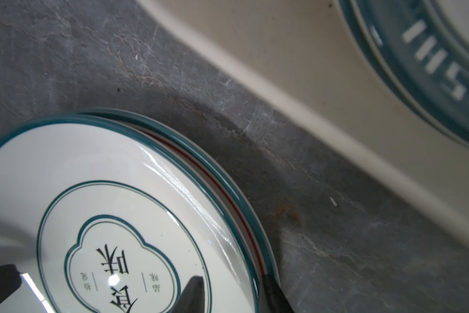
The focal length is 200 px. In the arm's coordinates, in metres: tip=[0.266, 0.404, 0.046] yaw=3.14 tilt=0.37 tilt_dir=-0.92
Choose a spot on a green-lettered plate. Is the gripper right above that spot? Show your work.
Green-lettered plate: at (433, 54)
Going straight down, the gripper lands at: (230, 276)
Gap right in the image: about 0.069 m
Gap up in the image: about 0.089 m
Image right, in the arm's axes = (cos(yaw), sin(yaw)) = (cos(3.14), sin(3.14)) = (-1.000, 0.002)
Image up, in the arm's axes = (-sin(yaw), cos(yaw)) = (-0.002, -1.000)
Move = gap right * image right + gap up * image up = 0.069 * (-1.000, 0.002) + 0.089 * (-0.002, -1.000) = (-0.069, -0.089) m
Goal = tip + move = (0.266, 0.404) + (-0.069, -0.089) = (0.197, 0.315) m
Distance to move = sqrt((-0.069)^2 + (-0.089)^2) = 0.113 m
Lined up (within 0.02 m)? 0.113 >= 0.02, so no
